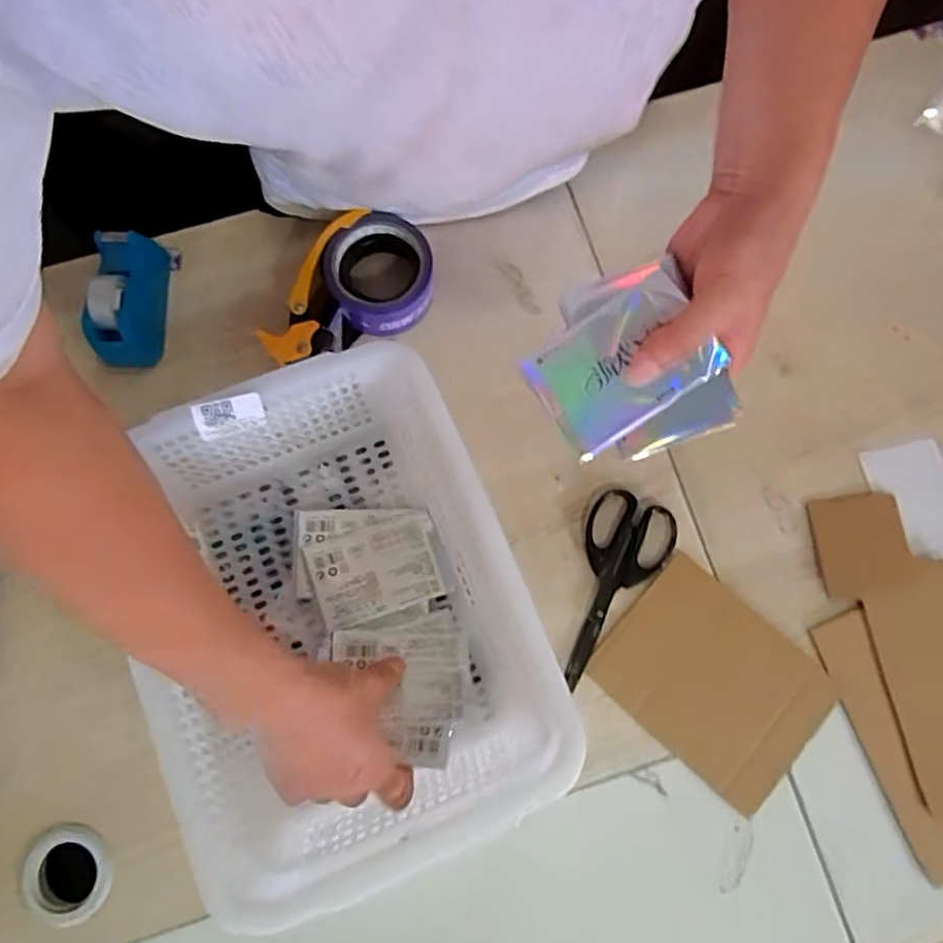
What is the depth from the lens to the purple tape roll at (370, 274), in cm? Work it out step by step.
Edges: (377, 211), (377, 337)
True size parallel to the image plane ≈ 11.6 cm
Size in the image = 337 − 211 = 126 px
Focal length ≈ 670 px
Distance = focal length × true size ÷ size in the image = 670 × 11.6 ÷ 126 = 61.7 cm
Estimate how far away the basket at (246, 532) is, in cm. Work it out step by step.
Edges: (235, 392), (415, 874)
True size parallel to the image plane ≈ 40.1 cm
Size in the image = √((415 − 235)² + (874 − 392)²) = 515 px
Distance = focal length × true size ÷ size in the image = 670 × 40.1 ÷ 515 = 52.2 cm
